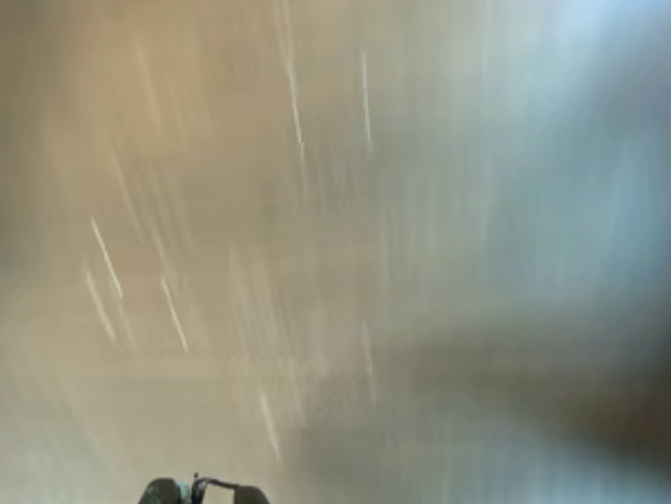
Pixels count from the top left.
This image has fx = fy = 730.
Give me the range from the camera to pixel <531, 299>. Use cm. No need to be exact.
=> 12
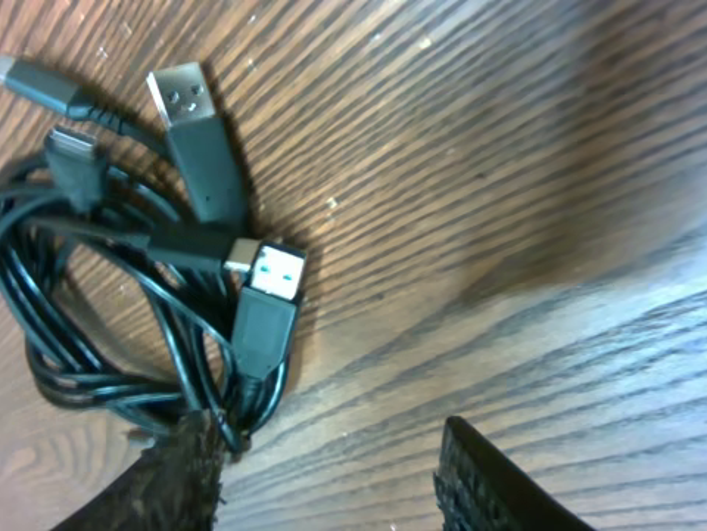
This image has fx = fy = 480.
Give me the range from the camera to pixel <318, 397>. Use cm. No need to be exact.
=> 16
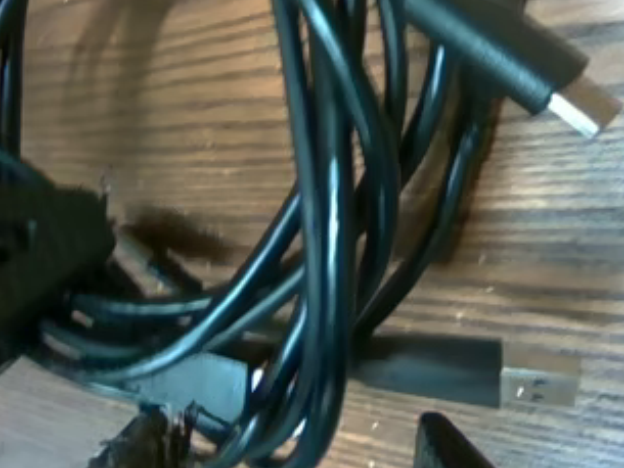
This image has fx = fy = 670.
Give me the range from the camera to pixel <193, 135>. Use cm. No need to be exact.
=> 18
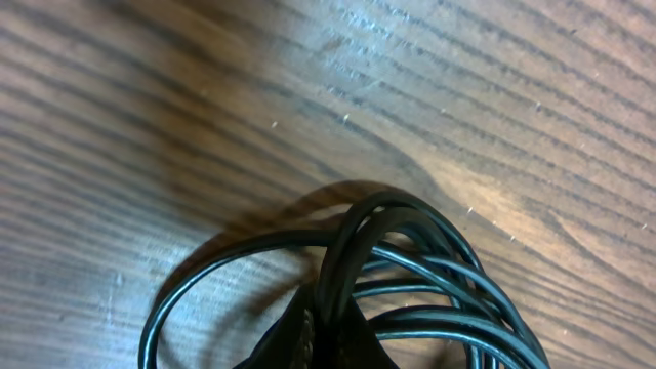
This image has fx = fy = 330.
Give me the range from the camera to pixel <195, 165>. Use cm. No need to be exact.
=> 9
